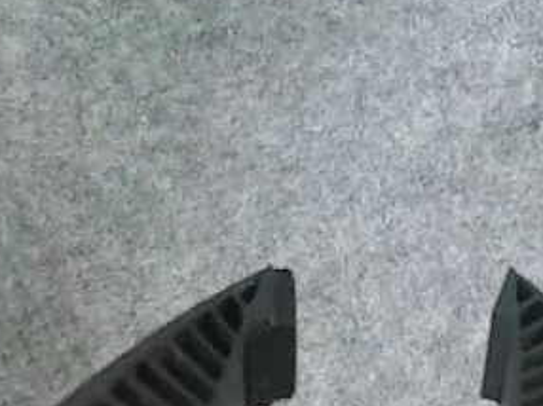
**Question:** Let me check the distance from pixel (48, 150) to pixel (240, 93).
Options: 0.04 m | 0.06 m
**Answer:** 0.06 m

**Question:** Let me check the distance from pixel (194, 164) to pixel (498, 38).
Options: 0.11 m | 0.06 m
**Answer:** 0.11 m

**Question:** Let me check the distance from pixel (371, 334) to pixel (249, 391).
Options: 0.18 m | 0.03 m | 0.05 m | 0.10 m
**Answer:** 0.18 m

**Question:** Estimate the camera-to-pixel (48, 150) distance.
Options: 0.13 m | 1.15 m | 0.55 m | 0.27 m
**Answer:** 0.27 m

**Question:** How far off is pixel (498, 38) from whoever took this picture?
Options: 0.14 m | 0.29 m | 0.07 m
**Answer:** 0.29 m

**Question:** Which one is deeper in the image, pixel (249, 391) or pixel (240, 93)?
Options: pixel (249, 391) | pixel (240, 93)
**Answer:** pixel (240, 93)

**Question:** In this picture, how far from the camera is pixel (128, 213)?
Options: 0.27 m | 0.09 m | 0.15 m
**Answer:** 0.27 m

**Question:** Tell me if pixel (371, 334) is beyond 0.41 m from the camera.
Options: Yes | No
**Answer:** No

